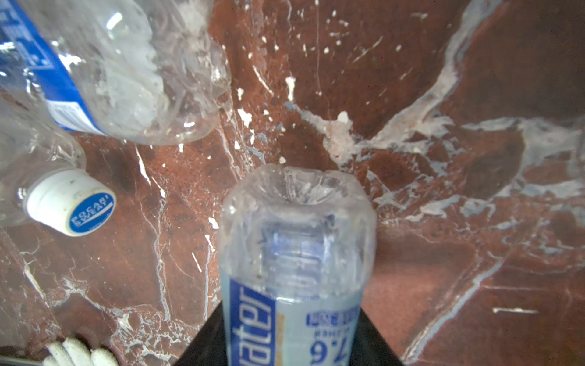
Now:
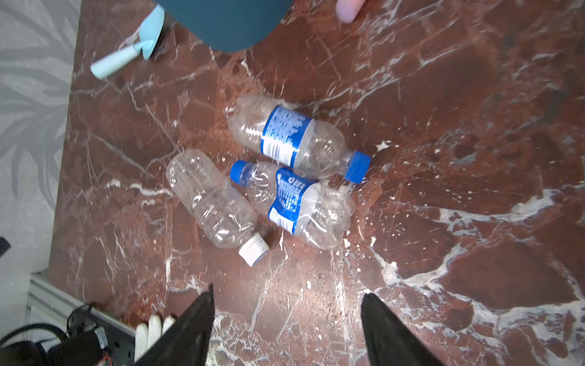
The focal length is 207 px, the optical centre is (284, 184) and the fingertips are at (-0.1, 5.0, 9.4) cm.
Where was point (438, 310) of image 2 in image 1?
[448, 172]
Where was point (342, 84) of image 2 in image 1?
out of view
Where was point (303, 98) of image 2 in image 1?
out of view
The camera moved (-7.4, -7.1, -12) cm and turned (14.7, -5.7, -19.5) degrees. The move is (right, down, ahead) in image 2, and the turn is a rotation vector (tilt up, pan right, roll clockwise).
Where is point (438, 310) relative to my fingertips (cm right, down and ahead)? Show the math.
Same point in image 1: (448, 172)
Lens distortion: small
Without the rotation = (448, 172) rotated by (-14.7, 5.7, 19.5) degrees = (479, 295)
Shift in x = 479 − 438 = 41 px
Pixels from centre = 479 − 284 = 195 px
Depth = (focal length × move right − pixels from centre × move ahead) / shift = (207 × (-7.4) − 195 × (-12)) / 41 = (-1531.8 − (-2340)) / 41 = 808.2 / 41 = 19.7 cm
Right of the camera ≈ 14.8 cm
Down from the camera ≈ 11.2 cm
Offset = (right, down, depth) − fingertips = (14.8, 11.2, 19.7) − (-0.1, 5.0, 9.4) = (14.9, 6.2, 10.3) cm
Between the fingers? no
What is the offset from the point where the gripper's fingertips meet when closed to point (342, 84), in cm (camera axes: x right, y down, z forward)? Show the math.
Same point in image 1: out of view, so can't triangulate
Estimated depth ≈ 25.1 cm
Right of the camera ≈ 7.0 cm
Down from the camera ≈ -11.4 cm
Offset = (right, down, depth) − fingertips = (7.0, -11.4, 25.1) − (-0.1, 5.0, 9.4) = (7.1, -16.4, 15.7) cm
Between the fingers? no
